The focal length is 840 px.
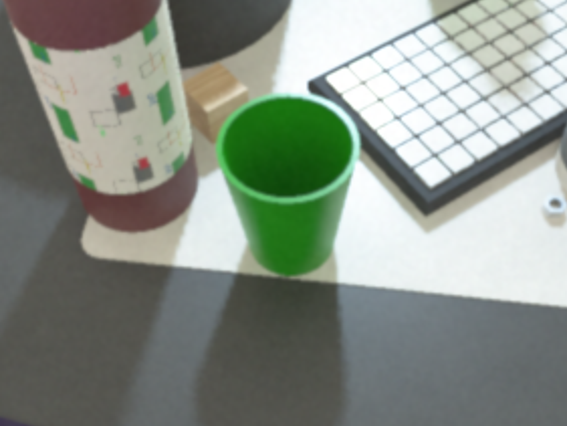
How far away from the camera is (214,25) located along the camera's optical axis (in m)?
0.574

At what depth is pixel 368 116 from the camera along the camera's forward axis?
545 mm

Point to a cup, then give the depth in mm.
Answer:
[289, 164], 496 mm

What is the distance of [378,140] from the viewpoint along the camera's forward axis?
1.760ft

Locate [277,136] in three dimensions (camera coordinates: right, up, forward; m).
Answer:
(-0.003, 0.043, 0.478)

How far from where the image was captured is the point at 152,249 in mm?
510

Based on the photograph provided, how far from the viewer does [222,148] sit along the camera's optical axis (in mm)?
441

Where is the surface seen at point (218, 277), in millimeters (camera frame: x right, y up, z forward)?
(-38, -39, 498)

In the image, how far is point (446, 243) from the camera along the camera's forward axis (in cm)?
50.6

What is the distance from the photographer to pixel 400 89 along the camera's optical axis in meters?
0.562

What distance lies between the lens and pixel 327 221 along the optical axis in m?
0.449
